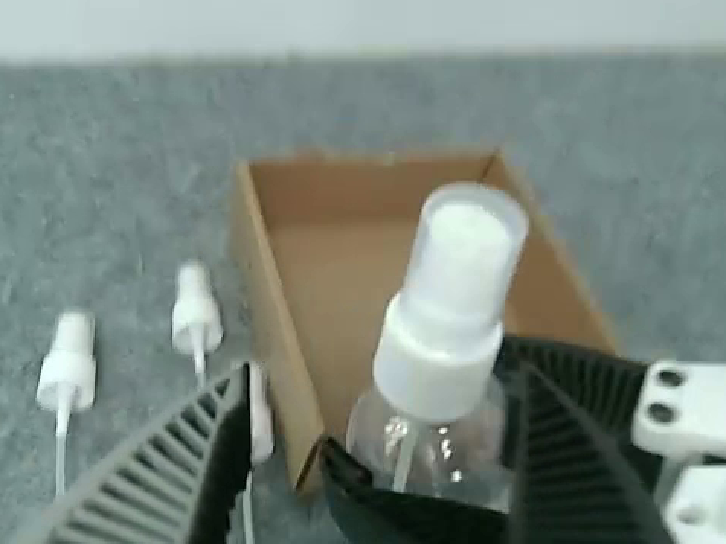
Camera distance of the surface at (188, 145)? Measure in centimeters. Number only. 49.6
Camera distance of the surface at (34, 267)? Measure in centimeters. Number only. 40.4
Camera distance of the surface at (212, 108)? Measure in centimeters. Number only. 52.7
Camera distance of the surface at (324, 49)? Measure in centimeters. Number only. 61.0
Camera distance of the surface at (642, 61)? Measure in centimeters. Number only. 67.5
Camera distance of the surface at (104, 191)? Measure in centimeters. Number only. 45.3
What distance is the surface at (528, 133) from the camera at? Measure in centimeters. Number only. 58.5
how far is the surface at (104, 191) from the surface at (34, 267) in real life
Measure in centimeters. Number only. 7.5
